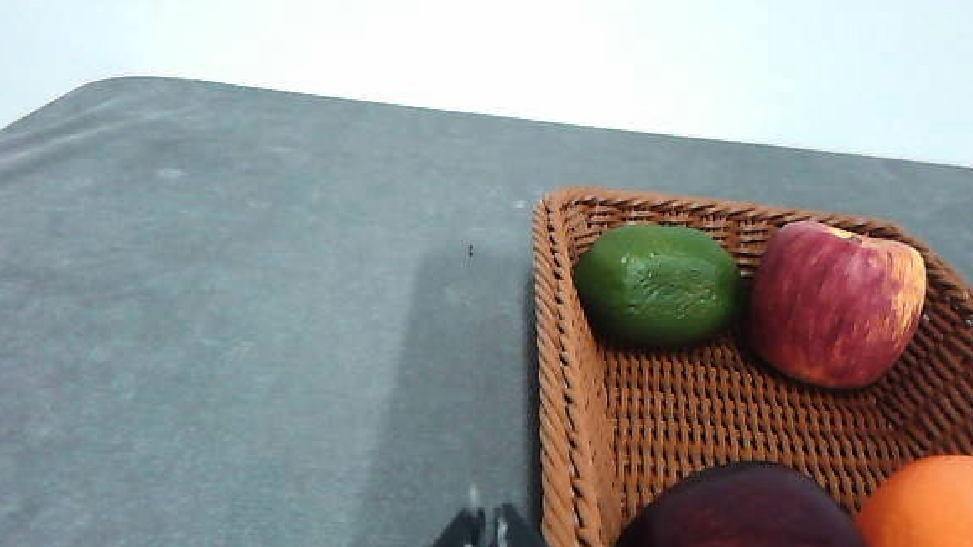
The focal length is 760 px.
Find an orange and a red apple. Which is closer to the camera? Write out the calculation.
Orange: pixel (933, 524), depth ≈ 21.3 cm
Red apple: pixel (836, 304), depth ≈ 32.1 cm
Depths: 21.3 < 32.1
Closer to the camera: orange
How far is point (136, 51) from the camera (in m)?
0.694
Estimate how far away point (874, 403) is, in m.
0.355
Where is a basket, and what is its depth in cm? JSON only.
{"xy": [634, 418], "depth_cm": 32.4}
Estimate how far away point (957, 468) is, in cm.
23.1
